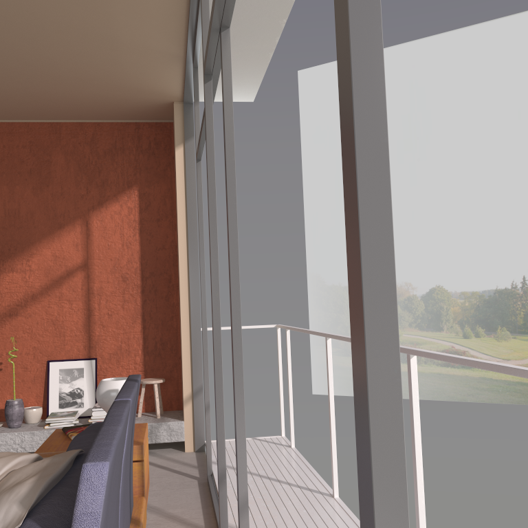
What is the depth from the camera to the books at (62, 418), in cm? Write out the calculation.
Opposite edges: (46, 418), (78, 417)
Actual size parallel to the image plane ≈ 28.7 cm
Apparent size = √((78 − 46)² + (418 − 417)²) = 32 px
Focal length ≈ 610 px
Distance from the camera = focal length × actual size / apparent size = 610 × 28.7 / 32 = 547.1 cm
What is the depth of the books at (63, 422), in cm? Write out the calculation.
Opposite edges: (45, 423), (75, 422)
Actual size parallel to the image plane ≈ 26.8 cm
Apparent size = √((75 − 45)² + (423 − 422)²) = 30 px
Distance from the camera = focal length × actual size / apparent size = 610 × 26.8 / 30 = 544.9 cm
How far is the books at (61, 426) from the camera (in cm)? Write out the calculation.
Opposite edges: (44, 426), (74, 425)
Actual size parallel to the image plane ≈ 27.0 cm
Apparent size = √((74 − 44)² + (426 − 425)²) = 30 px
Distance from the camera = focal length × actual size / apparent size = 610 × 27.0 / 30 = 549.0 cm
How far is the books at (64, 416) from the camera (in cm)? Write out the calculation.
Opposite edges: (46, 418), (77, 417)
Actual size parallel to the image plane ≈ 28.4 cm
Apparent size = √((77 − 46)² + (418 − 417)²) = 31 px
Distance from the camera = focal length × actual size / apparent size = 610 × 28.4 / 31 = 558.8 cm
